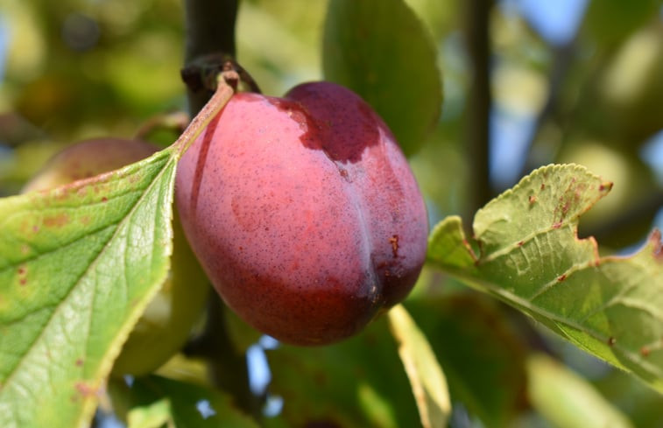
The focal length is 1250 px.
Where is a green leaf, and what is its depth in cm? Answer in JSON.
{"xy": [563, 270], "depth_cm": 21.6}
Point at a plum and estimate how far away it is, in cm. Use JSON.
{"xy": [304, 211], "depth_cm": 21.1}
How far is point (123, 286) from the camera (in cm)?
20.2
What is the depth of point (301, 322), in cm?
21.5
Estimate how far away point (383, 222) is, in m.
0.219
